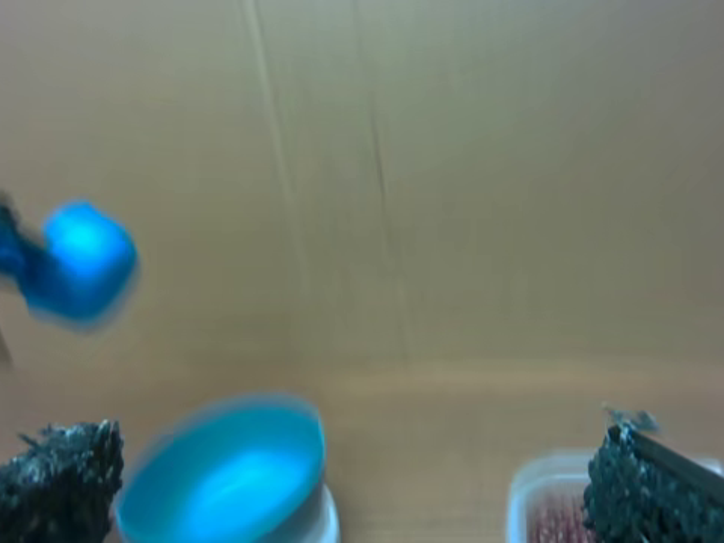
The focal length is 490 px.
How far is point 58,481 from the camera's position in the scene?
0.07 meters

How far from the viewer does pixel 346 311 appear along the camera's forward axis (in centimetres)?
70.9

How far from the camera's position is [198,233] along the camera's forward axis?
72.8cm

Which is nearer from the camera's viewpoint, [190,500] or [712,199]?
[190,500]

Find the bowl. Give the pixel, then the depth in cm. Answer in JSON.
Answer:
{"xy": [222, 475], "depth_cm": 46.7}

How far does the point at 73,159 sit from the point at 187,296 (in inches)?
10.50

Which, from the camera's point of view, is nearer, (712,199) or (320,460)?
(320,460)

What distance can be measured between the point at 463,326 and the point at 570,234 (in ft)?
0.60

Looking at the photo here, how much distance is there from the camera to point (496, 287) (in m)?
0.64

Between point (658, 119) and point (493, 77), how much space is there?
0.18 m

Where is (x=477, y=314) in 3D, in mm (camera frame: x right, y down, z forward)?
(155, 58, 655)

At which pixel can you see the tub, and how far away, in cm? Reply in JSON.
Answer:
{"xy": [561, 506], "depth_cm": 37.0}

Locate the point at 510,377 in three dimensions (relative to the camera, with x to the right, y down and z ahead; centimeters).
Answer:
(19.5, 13.9, 64.0)

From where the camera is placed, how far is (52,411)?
2.573 feet

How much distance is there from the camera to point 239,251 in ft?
2.36

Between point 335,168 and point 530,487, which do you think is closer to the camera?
point 530,487

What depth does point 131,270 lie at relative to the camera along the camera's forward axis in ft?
1.23

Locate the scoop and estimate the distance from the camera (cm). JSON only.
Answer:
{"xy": [80, 264], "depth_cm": 34.1}

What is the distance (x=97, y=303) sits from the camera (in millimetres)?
352

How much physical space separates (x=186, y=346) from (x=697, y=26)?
80.1cm
